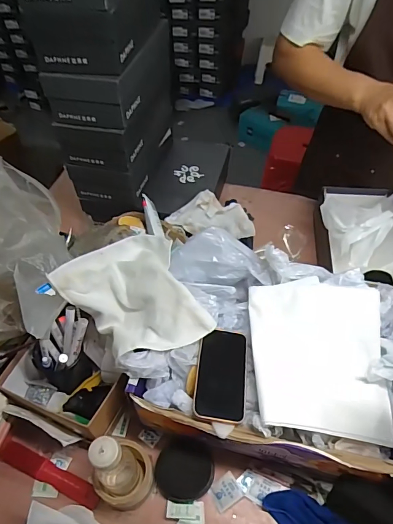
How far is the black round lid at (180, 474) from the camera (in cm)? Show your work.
Edges: (184, 437), (184, 503)
Real size ≈ 10.5 cm
Size in pixels = 503 − 437 = 66 px
Focal length ≈ 380 px
Distance from the camera = focal length × real size / size in pixels = 380 × 10.5 / 66 = 60.5 cm
